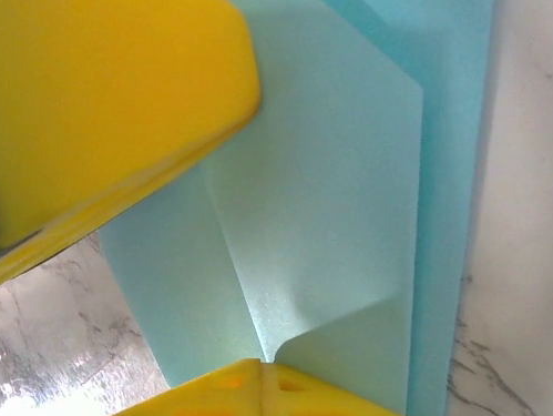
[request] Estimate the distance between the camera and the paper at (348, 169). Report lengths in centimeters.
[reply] 7.5
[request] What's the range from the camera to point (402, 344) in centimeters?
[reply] 7.4
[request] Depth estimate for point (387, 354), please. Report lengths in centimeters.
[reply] 7.6
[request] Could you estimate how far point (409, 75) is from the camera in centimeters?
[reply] 6.8
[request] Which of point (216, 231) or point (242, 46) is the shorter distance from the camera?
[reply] point (242, 46)
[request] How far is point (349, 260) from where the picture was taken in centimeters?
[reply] 7.7
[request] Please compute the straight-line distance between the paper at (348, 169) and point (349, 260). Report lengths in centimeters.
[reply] 1.6
